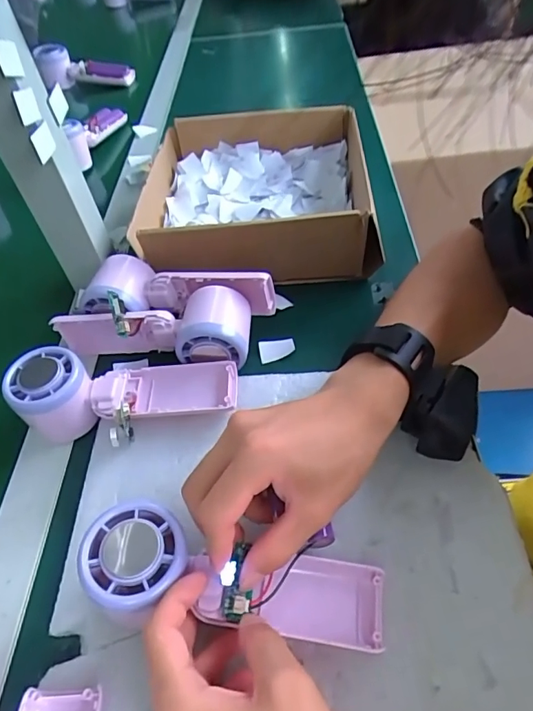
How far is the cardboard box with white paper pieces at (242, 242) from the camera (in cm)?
50.7
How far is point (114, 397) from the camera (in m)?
0.335
